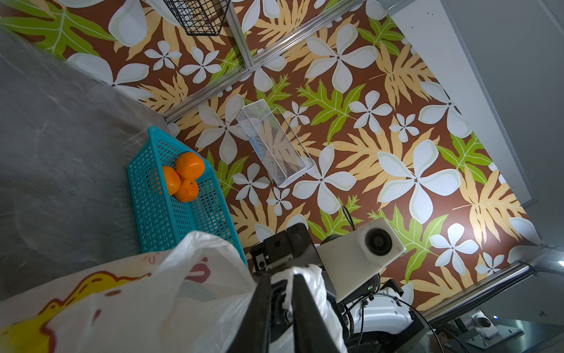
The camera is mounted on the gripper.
distance the spot at pixel column 84, row 114 to the spot at pixel column 52, row 43 (cm): 16.5
farther item, the spot at pixel column 147, row 16 vs the spot at pixel column 417, row 91: spot at pixel column 417, row 91
foreground pick, the spot at pixel column 84, row 114 vs the spot at pixel column 389, row 121: spot at pixel column 84, row 114
farthest of the spot at pixel column 404, row 192 and the spot at pixel column 122, row 194: spot at pixel column 404, row 192
